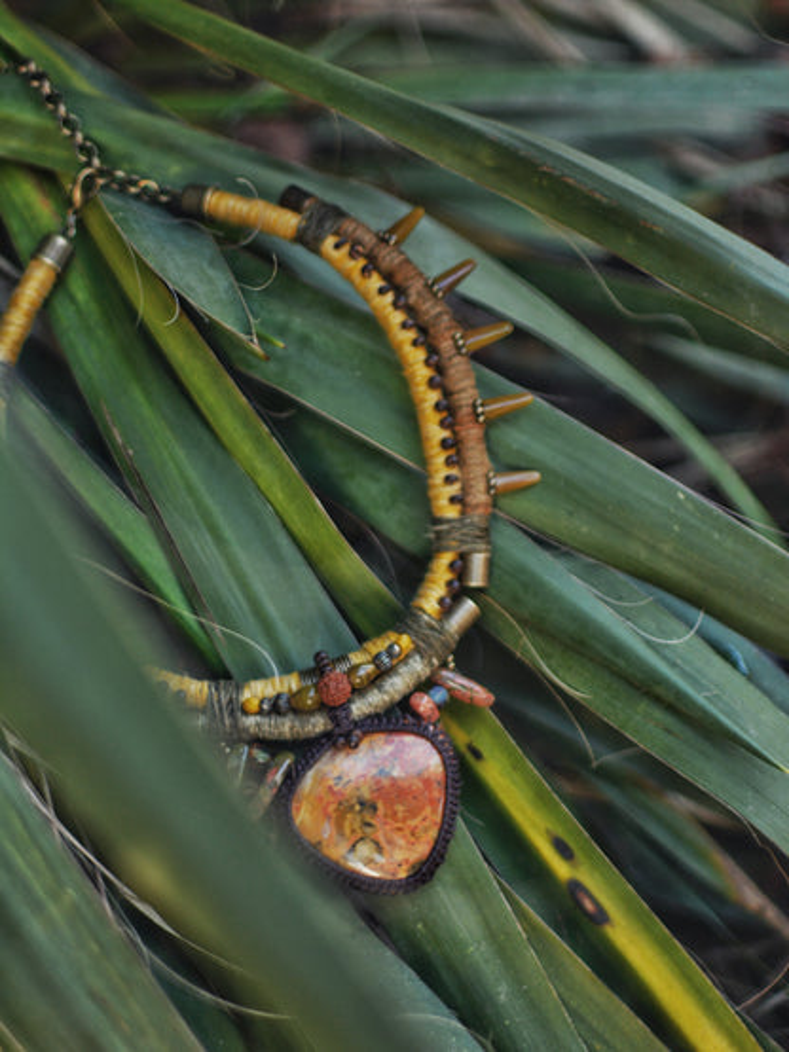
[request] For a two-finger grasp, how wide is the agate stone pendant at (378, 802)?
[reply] 0.044 metres
